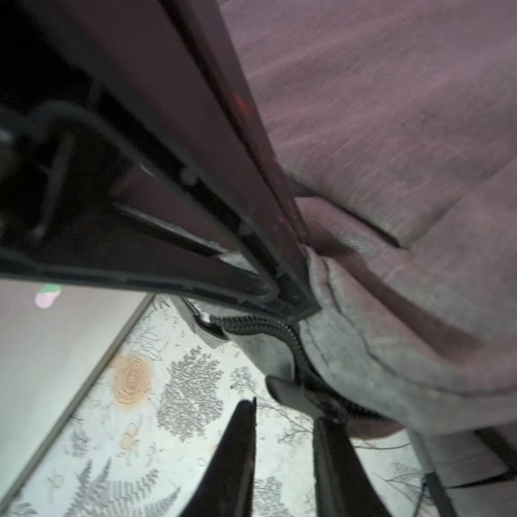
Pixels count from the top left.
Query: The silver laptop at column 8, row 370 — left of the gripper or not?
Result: yes
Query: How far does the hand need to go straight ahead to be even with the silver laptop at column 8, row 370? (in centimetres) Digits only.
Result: 14.0
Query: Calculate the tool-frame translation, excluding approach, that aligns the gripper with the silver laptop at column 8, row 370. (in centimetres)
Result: 26.6 left / 13.2 down
